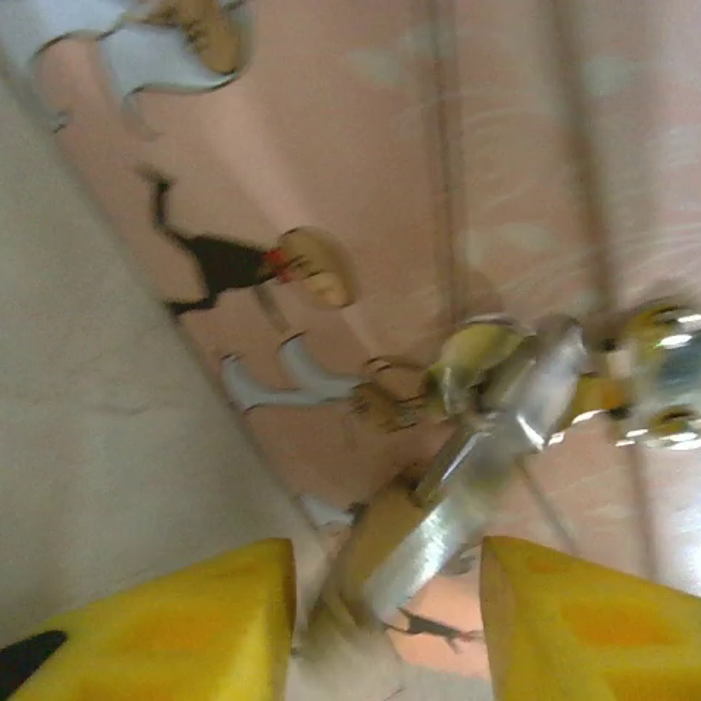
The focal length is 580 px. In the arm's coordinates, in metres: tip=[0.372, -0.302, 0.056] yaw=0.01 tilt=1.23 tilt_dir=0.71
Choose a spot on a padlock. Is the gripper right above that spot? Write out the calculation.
Padlock: at (412, 533)
Spot straight below the gripper: (386, 569)
Gap right in the image ≈ 0.003 m
Gap up in the image ≈ 0.006 m
Image right, in the arm's axes = (cos(yaw), sin(yaw)) = (cos(0.01), sin(0.01)) = (1.000, 0.010)
Image up, in the arm's axes = (-sin(yaw), cos(yaw)) = (-0.010, 1.000)
Move = gap right × image right + gap up × image up = 0.003 × (1.000, 0.010) + 0.006 × (-0.010, 1.000) = (0.003, 0.006) m
Target = tip + move = (0.372, -0.302) + (0.003, 0.006) = (0.375, -0.296) m
Distance to move = √(0.003² + 0.006²) = 0.007 m
Lined up (within 0.02 m)? 0.007 < 0.02, so yes
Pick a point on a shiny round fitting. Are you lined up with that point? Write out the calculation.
Shiny round fitting: at (675, 373)
Spot straight below the gripper: (386, 569)
Gap right in the image ≈ 0.003 m
Gap up in the image ≈ 0.029 m
Image right, in the arm's axes = (cos(yaw), sin(yaw)) = (cos(0.01), sin(0.01)) = (1.000, 0.010)
Image up, in the arm's axes = (-sin(yaw), cos(yaw)) = (-0.010, 1.000)
Move = gap right × image right + gap up × image up = 0.003 × (1.000, 0.010) + 0.029 × (-0.010, 1.000) = (0.003, 0.029) m
Target = tip + move = (0.372, -0.302) + (0.003, 0.029) = (0.375, -0.273) m
Distance to move = √(0.003² + 0.029²) = 0.029 m
Lined up (within 0.02 m)? 0.029 ≥ 0.02, so no
